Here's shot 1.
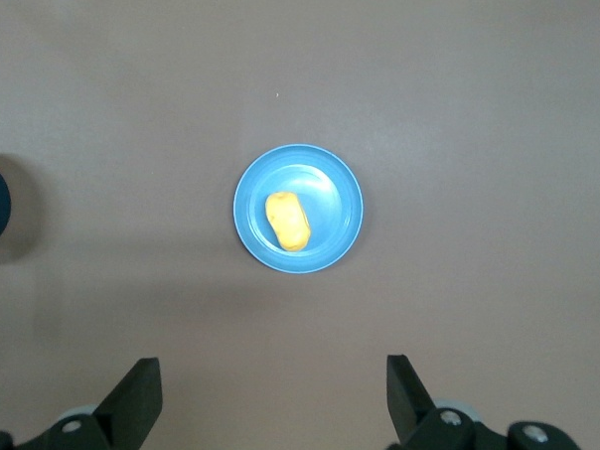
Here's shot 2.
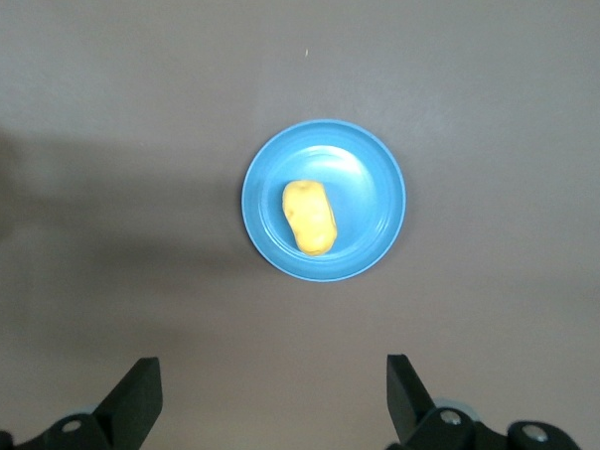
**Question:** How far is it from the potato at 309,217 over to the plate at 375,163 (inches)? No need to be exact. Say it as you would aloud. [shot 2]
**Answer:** four inches

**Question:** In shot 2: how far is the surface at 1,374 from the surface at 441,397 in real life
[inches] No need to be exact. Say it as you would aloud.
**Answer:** twenty-four inches

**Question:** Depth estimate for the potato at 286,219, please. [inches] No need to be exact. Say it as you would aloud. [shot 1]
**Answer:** twenty-two inches

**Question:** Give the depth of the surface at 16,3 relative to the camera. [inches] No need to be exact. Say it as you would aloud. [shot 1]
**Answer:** twenty-two inches

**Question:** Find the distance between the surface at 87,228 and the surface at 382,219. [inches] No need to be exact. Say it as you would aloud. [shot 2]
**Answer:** fifteen inches

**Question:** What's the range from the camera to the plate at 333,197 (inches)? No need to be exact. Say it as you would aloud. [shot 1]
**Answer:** twenty-three inches

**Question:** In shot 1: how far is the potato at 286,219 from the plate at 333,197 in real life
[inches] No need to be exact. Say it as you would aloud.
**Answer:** three inches

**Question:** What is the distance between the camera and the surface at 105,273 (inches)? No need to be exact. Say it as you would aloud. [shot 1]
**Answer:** twenty-four inches

